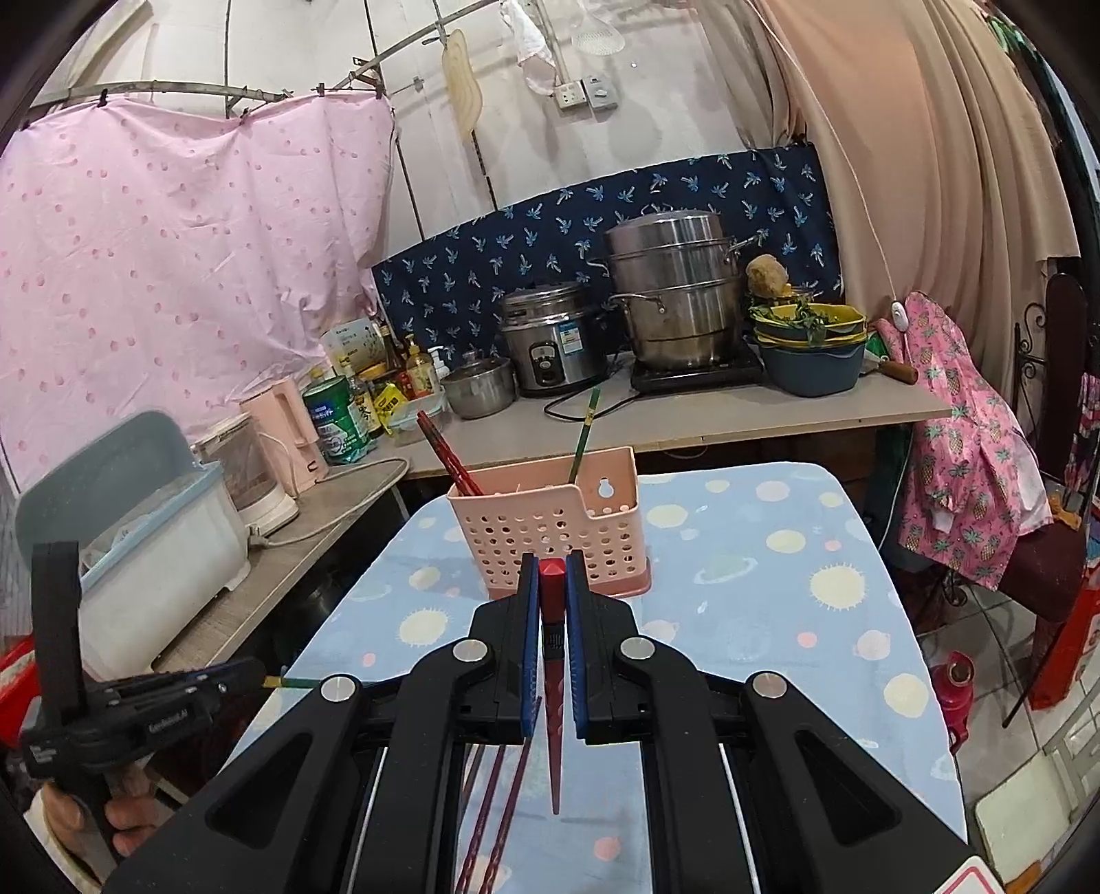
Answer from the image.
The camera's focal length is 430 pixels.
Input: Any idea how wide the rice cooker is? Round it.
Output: It measures about 23 cm.
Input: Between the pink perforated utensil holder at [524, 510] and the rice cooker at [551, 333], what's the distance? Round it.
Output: 65 cm or so.
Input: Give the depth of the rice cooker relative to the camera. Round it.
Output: The depth is 95 cm.
